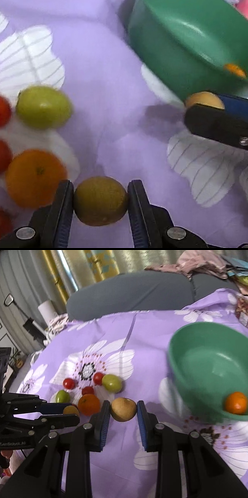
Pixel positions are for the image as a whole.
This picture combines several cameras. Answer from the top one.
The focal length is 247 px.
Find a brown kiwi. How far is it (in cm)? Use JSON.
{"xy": [101, 200], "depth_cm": 10.9}
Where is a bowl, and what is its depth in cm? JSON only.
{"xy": [183, 25], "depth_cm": 34.7}
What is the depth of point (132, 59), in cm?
23.8
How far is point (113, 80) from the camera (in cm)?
23.0
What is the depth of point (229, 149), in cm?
20.2
